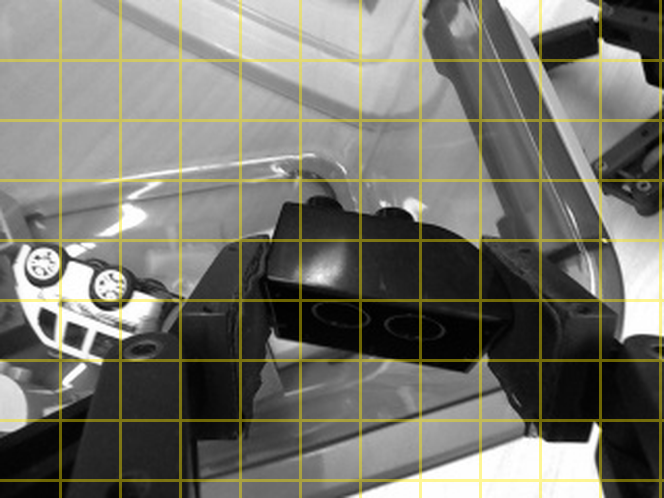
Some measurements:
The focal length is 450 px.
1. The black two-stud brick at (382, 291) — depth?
8.3 centimeters
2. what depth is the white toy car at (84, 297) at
17.2 centimeters
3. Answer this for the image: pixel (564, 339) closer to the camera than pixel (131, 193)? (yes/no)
yes
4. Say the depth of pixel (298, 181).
24.7 centimeters
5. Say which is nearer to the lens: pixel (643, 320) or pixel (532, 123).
pixel (532, 123)
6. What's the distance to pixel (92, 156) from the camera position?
24.2 centimeters
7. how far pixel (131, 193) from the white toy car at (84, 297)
7.9 centimeters
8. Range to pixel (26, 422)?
16.2 centimeters
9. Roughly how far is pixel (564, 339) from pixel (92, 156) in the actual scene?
24.7 centimeters
